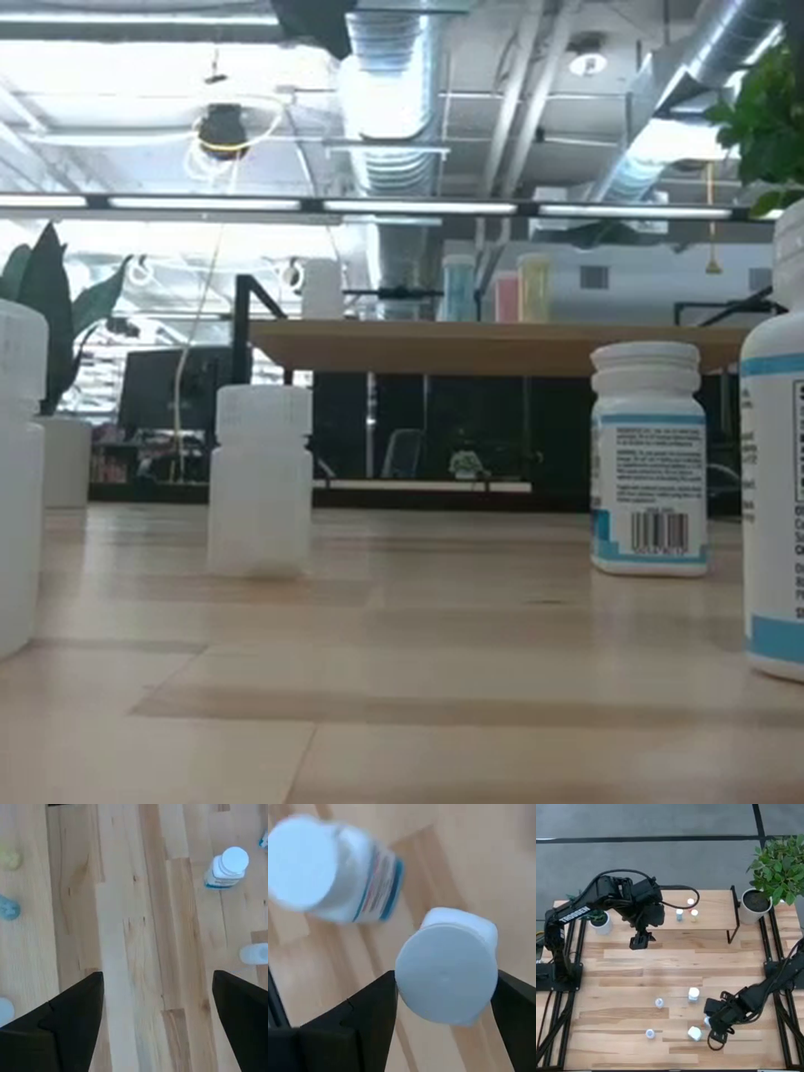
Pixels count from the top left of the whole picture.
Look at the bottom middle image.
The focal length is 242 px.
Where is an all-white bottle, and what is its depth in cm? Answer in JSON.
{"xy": [446, 975], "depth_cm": 8.9}
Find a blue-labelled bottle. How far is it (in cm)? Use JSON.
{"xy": [322, 871], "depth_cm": 10.1}
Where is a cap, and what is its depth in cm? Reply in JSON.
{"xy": [403, 989], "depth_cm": 9.3}
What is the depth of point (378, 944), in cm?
18.8
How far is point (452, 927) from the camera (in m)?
0.09
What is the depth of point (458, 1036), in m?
0.18
